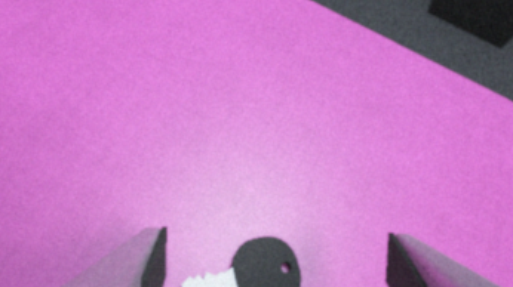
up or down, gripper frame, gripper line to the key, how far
Roughly 2.3 cm down.
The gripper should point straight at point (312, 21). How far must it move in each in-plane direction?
Adjust 2.5 cm right and 6.6 cm up.
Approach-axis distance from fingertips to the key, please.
About 3.0 cm along the axis.
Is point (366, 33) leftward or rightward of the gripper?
Right, I think.
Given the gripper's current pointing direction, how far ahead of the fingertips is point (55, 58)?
About 7.6 cm along the axis.
